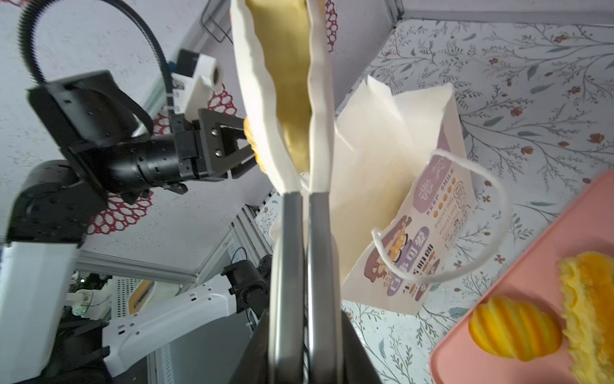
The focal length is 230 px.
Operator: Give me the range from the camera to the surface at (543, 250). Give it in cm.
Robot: 32.9 cm
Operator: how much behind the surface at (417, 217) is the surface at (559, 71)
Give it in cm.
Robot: 11.9 cm
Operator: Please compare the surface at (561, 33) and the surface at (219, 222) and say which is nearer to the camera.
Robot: the surface at (561, 33)
